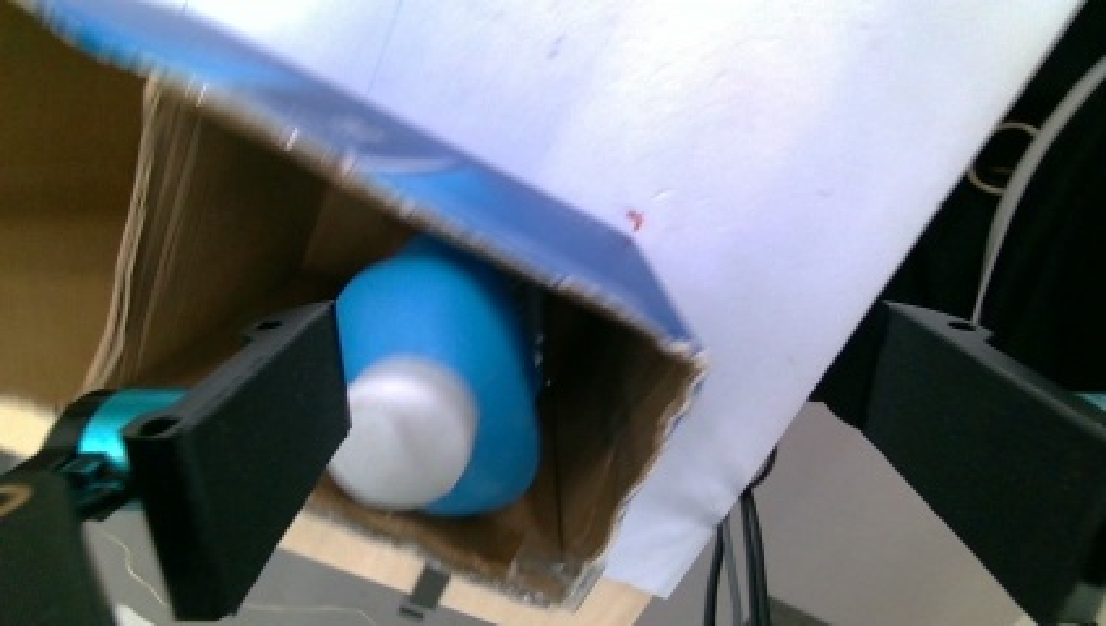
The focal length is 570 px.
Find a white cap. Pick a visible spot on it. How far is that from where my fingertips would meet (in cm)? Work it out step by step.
Where the fingertips would meet: pixel (601, 350), depth ≈ 11.4 cm
White cap: pixel (400, 460), depth ≈ 12.5 cm
Forward = object depth - fingertip depth = 12.5 - 11.4 = 1.1 cm
Right of the fingertips ≈ -4.3 cm
Down from the fingertips ≈ 2.5 cm
Total distance = sqrt(forward^2 + right^2 + down^2) = sqrt(1.1^2 + (-4.3)^2 + 2.5^2) = 5.1 cm
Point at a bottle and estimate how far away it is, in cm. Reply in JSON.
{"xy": [436, 455], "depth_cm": 12.5}
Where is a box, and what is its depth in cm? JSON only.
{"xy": [290, 181], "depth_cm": 23.6}
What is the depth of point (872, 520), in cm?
109.4
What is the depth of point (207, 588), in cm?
6.5
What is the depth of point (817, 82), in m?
0.281
